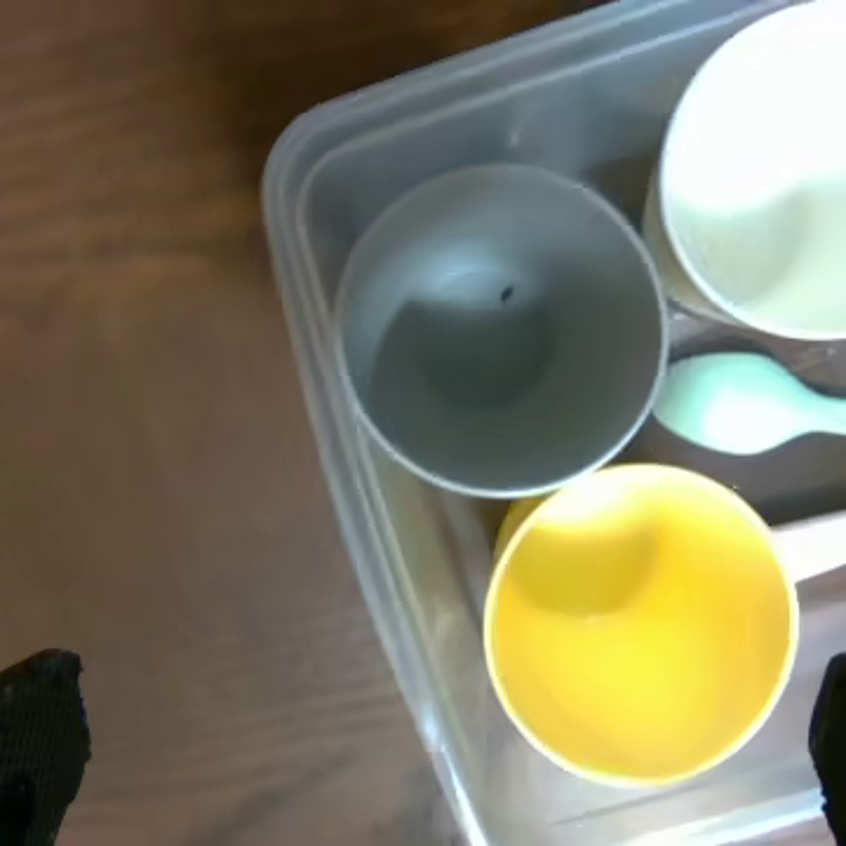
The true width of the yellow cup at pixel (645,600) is 7cm.
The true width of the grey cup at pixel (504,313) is 7cm.
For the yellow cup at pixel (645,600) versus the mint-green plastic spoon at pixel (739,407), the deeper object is the mint-green plastic spoon.
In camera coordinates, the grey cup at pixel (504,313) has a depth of 22cm.
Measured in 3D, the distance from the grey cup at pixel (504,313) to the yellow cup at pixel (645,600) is 9cm.
